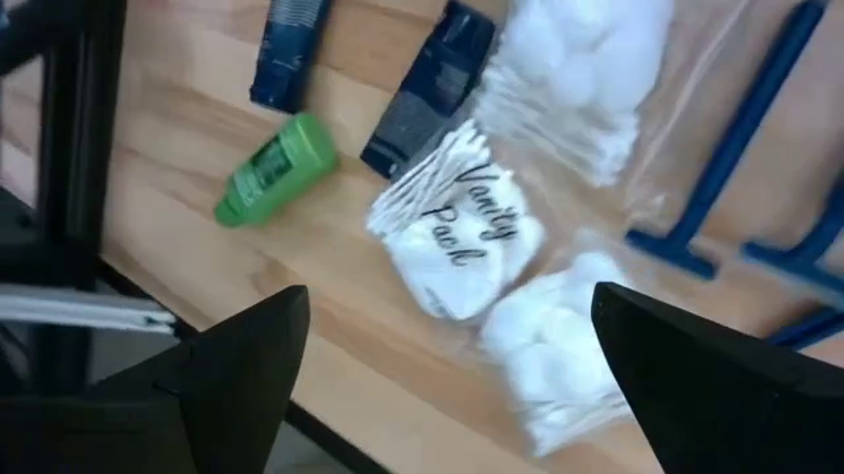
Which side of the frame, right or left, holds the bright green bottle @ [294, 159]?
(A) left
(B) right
A

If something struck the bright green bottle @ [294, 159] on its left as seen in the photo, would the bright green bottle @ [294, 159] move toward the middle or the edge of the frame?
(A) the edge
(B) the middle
B

